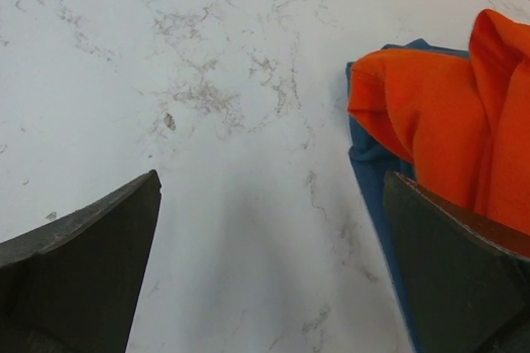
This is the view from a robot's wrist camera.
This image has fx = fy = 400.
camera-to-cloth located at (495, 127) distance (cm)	16.6
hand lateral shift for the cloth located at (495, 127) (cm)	right: 9.5
